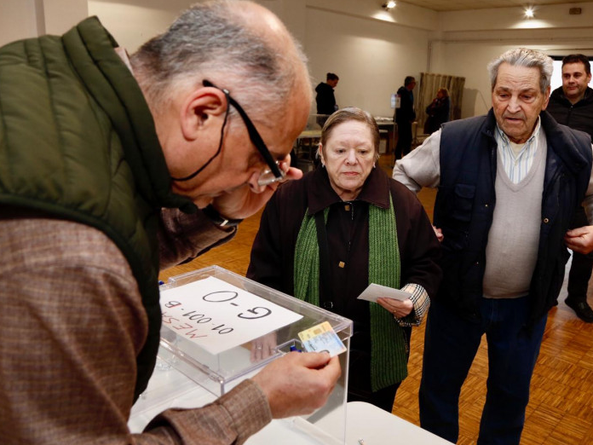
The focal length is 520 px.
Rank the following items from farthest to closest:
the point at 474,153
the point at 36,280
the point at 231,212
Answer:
the point at 474,153 > the point at 231,212 > the point at 36,280

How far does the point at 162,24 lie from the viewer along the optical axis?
8823 millimetres

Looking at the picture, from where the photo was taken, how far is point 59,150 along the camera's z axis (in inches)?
21.7

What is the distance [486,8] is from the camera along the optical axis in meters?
13.0

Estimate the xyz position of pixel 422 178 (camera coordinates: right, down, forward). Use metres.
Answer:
(0.51, -0.18, 2.08)

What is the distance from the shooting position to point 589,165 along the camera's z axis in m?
1.86

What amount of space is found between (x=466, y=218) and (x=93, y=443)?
1601 millimetres

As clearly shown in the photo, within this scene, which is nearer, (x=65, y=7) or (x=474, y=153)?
(x=474, y=153)

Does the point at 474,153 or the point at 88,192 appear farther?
the point at 474,153

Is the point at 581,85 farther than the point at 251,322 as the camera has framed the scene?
Yes

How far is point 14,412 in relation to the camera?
1.71 ft

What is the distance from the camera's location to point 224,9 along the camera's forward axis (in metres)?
0.72

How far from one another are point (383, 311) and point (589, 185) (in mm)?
973

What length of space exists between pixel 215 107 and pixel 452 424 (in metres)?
1.88

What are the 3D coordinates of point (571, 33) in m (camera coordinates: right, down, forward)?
(6.46, -4.44, 11.93)

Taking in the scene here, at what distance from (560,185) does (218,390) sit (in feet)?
4.78

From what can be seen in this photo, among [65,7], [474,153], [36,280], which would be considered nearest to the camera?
[36,280]

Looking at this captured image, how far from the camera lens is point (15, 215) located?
0.52 m

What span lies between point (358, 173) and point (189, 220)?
0.88 metres

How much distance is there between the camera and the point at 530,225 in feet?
6.11

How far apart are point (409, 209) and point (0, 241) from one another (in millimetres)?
1502

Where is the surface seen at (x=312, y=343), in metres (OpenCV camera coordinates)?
(0.03, 0.23, 1.02)

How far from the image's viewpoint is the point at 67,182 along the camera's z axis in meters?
0.53
